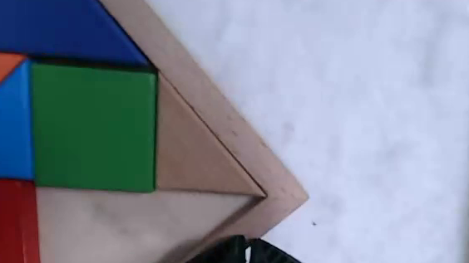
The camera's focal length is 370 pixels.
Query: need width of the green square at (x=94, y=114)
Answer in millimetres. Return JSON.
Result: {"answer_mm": 38}
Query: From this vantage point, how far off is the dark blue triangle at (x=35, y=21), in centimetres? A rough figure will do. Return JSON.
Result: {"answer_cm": 11}
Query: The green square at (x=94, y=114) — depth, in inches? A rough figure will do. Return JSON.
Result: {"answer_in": 5}
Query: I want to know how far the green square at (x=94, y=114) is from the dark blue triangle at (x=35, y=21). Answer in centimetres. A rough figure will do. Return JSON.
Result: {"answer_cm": 3}
